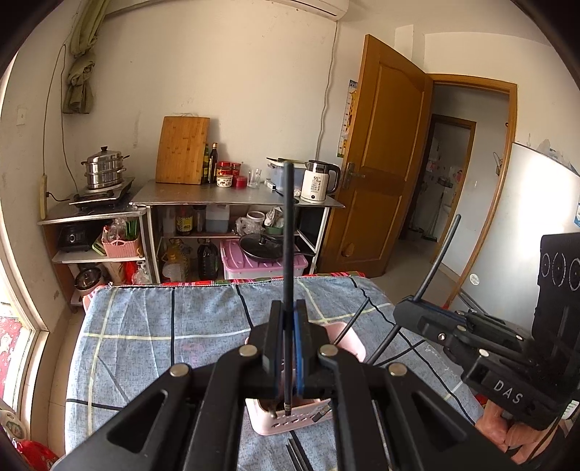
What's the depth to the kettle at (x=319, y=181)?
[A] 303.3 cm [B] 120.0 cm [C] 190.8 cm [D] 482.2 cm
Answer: [B]
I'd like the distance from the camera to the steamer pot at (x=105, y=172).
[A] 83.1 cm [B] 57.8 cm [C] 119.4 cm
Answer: [A]
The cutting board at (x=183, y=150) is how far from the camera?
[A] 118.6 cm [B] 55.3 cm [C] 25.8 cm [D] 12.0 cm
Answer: [A]
